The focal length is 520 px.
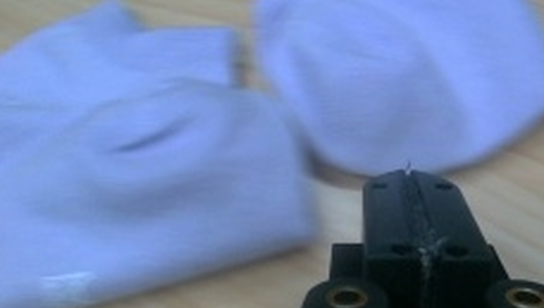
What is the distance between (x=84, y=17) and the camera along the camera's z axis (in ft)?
0.647

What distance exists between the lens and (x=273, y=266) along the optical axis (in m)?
0.143

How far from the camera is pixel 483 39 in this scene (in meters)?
0.156

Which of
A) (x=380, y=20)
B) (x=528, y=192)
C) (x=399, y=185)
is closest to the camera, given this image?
(x=399, y=185)

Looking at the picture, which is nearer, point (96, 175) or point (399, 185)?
point (399, 185)

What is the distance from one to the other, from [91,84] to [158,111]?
27 millimetres

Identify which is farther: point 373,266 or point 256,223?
point 256,223

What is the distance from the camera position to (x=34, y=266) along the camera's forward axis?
0.506 ft

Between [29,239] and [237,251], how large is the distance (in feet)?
0.204

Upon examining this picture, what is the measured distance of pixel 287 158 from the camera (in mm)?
153

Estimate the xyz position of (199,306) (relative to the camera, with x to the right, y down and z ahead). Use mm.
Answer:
(-19, 41, 141)

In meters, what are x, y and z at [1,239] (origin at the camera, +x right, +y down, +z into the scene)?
(-0.076, 0.025, 0.161)

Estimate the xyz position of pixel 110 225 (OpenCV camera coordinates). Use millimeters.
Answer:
(-45, 21, 157)

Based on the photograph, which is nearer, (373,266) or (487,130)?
(373,266)

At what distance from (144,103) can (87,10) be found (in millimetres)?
52

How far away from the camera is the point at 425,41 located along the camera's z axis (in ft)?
0.515

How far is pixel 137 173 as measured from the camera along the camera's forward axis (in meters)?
0.164

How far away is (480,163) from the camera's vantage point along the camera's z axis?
148 millimetres

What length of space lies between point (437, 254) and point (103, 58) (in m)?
0.143

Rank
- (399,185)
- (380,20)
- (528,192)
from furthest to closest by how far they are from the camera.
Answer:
(380,20) > (528,192) > (399,185)

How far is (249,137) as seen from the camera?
0.159 meters

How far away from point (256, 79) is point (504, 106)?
0.269 feet

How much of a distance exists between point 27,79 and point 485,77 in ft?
0.492
